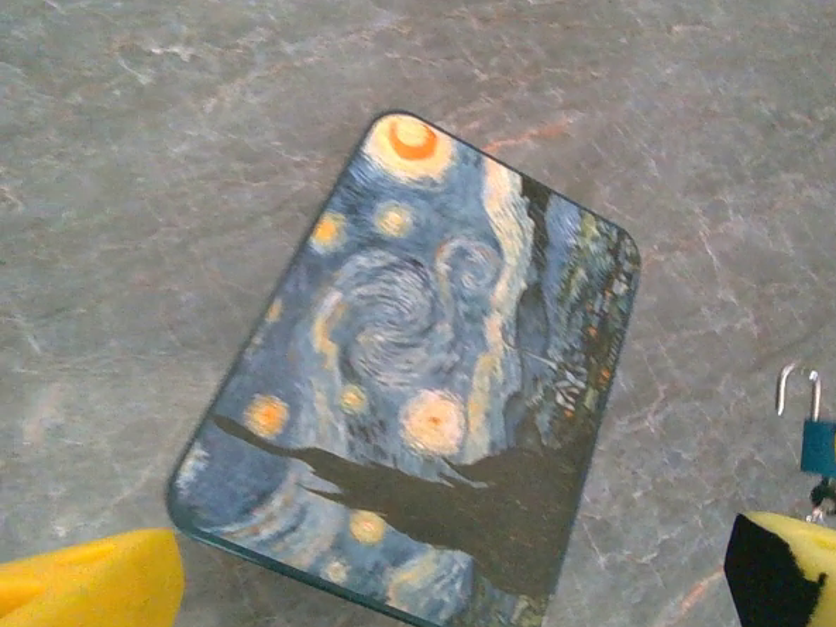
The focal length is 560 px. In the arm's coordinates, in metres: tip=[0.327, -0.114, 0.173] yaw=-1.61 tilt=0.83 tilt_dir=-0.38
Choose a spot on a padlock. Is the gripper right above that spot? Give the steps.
Padlock: at (814, 443)
Where the gripper would land: (361, 532)
Error right in the picture ≈ 0.198 m
Error up in the picture ≈ 0.033 m
Picture right, in the arm's axes = (cos(yaw), sin(yaw)) = (cos(-1.61), sin(-1.61)) = (-0.039, -0.999)
Picture up, in the arm's axes = (-sin(yaw), cos(yaw)) = (0.999, -0.039)
Move = error right · picture right + error up · picture up = 0.198 · (-0.039, -0.999) + 0.033 · (0.999, -0.039) = (0.025, -0.199) m
New position = tip + move = (0.327, -0.114) + (0.025, -0.199) = (0.352, -0.313) m
Distance to move = √(0.025² + (-0.199)²) = 0.201 m
Lined up (within 0.02 m)? 0.201 ≥ 0.02, so no
